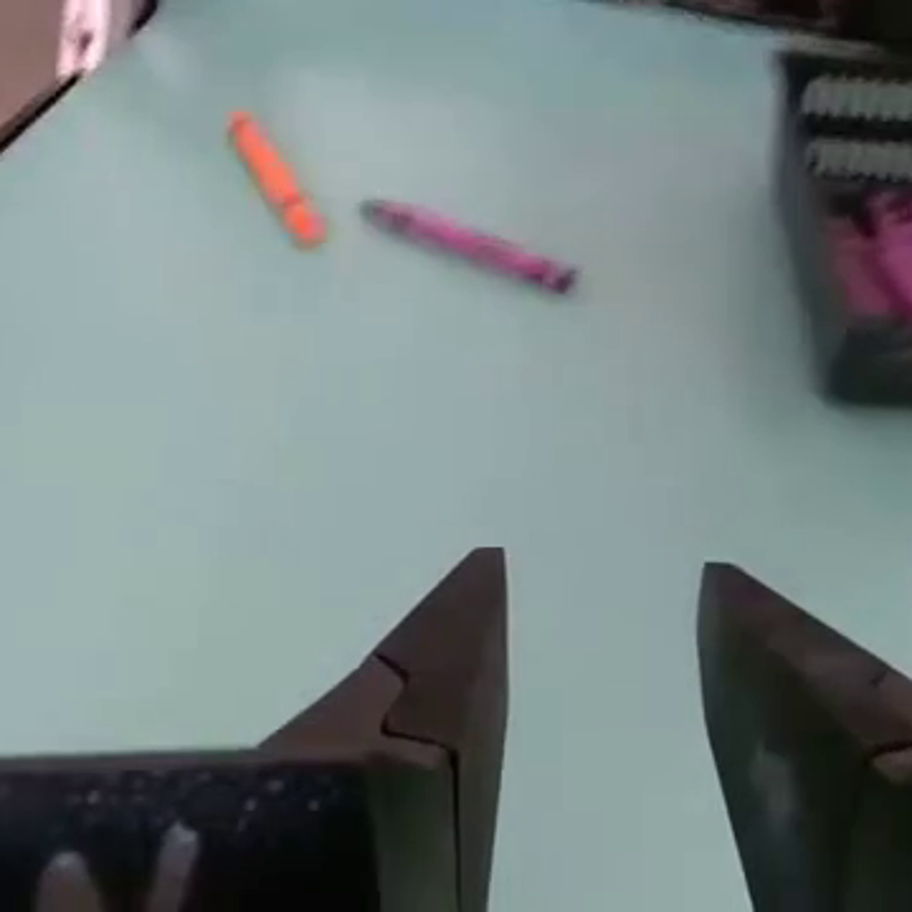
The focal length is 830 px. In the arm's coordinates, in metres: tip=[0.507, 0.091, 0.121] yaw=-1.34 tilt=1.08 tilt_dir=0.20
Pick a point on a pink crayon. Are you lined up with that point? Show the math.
Pink crayon: pixel (439, 231)
Spot straight below the gripper: (555, 847)
Error right in the picture ≈ -0.042 m
Error up in the picture ≈ 0.215 m
Picture right, in the arm's axes = (cos(yaw), sin(yaw)) = (cos(-1.34), sin(-1.34)) = (0.229, -0.973)
Picture up, in the arm's axes = (-sin(yaw), cos(yaw)) = (0.973, 0.229)
Move = error right · picture right + error up · picture up = -0.042 · (0.229, -0.973) + 0.215 · (0.973, 0.229) = (0.200, 0.090) m
New position = tip + move = (0.507, 0.091) + (0.200, 0.090) = (0.707, 0.181) m
Distance to move = √(0.200² + 0.090²) = 0.219 m
Lined up (within 0.02 m)? 0.219 ≥ 0.02, so no
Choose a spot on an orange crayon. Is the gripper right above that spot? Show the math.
Orange crayon: pixel (272, 173)
Spot straight below the gripper: (555, 847)
Error right in the picture ≈ -0.111 m
Error up in the picture ≈ 0.247 m
Picture right, in the arm's axes = (cos(yaw), sin(yaw)) = (cos(-1.34), sin(-1.34)) = (0.229, -0.973)
Picture up, in the arm's axes = (-sin(yaw), cos(yaw)) = (0.973, 0.229)
Move = error right · picture right + error up · picture up = -0.111 · (0.229, -0.973) + 0.247 · (0.973, 0.229) = (0.215, 0.165) m
New position = tip + move = (0.507, 0.091) + (0.215, 0.165) = (0.722, 0.256) m
Distance to move = √(0.215² + 0.165²) = 0.271 m
Lined up (within 0.02 m)? 0.271 ≥ 0.02, so no
